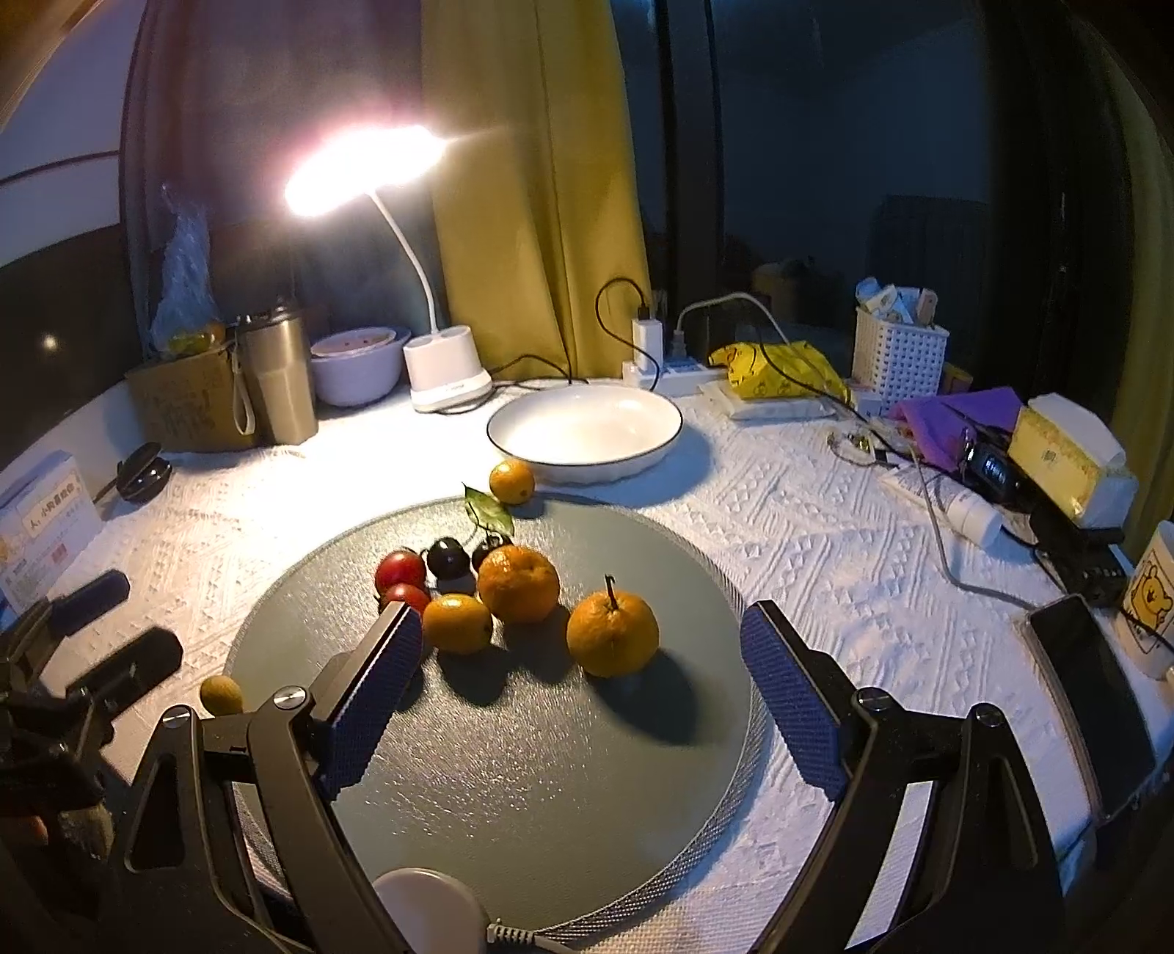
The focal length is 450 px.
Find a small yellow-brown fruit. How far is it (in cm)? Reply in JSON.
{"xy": [221, 696], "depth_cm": 16.1}
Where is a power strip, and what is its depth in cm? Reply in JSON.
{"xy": [661, 368], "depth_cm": 52.9}
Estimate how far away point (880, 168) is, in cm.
44.3
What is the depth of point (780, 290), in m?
0.565
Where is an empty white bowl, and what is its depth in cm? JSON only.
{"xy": [585, 434], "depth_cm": 43.3}
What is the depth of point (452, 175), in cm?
43.0
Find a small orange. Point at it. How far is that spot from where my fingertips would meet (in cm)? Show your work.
Where the fingertips would meet: at (585, 606), depth ≈ 12.9 cm
Small orange: at (512, 481), depth ≈ 32.7 cm
Forward = object depth - fingertip depth = 32.7 - 12.9 = 19.8 cm
Right of the fingertips ≈ -5.1 cm
Down from the fingertips ≈ -3.6 cm
Straight-line distance = √(forward² + right² + down²) = √(19.8² + (-5.1)² + (-3.6)²) = 20.8 cm
